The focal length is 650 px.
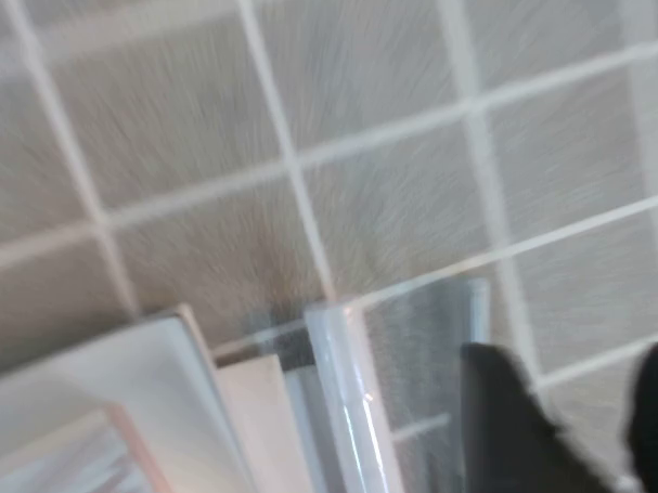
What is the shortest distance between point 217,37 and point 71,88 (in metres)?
0.037

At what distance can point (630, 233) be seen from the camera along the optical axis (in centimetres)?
19.0

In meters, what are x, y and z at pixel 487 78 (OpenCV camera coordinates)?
(0.042, -0.044, 0.175)

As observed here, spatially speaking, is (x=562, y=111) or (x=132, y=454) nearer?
(x=132, y=454)

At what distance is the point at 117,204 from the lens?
166mm

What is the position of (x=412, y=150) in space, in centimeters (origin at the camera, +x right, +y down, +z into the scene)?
(2.2, -2.6, 17.6)

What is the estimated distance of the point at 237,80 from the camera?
0.542ft

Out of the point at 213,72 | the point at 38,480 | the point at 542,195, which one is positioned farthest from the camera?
the point at 542,195

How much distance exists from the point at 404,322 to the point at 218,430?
0.059m

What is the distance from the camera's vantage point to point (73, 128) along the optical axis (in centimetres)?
16.2

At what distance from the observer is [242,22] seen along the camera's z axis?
162 millimetres

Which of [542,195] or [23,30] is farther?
[542,195]

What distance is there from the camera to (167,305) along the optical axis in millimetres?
172

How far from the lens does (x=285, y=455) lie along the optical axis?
0.582 ft

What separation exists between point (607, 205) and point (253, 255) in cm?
10.1

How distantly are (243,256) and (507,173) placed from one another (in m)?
0.076

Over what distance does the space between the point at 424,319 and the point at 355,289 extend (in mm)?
22

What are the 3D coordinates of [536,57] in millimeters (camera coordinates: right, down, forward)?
(55, -50, 176)

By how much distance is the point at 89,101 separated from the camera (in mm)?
161

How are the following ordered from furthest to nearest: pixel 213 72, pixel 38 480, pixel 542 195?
pixel 542 195 > pixel 213 72 > pixel 38 480

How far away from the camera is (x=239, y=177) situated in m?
0.170

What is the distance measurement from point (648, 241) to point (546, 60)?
61mm

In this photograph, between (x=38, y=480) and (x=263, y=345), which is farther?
(x=263, y=345)
